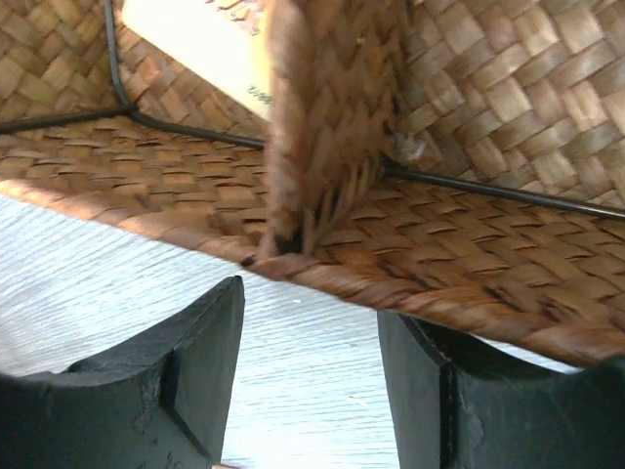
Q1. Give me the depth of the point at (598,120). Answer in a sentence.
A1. From the lens, the point at (598,120) is about 11.1 cm away.

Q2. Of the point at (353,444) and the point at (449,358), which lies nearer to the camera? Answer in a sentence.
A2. Looking at the point at (353,444) and the point at (449,358), what sits nearer the lens is the point at (449,358).

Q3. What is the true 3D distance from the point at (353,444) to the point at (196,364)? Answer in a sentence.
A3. In the real scene, the point at (353,444) and the point at (196,364) are separated by 12.4 cm, point to point.

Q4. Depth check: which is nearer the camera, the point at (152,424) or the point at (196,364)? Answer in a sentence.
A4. The nearer to the camera, of the point at (152,424) and the point at (196,364), is the point at (152,424).

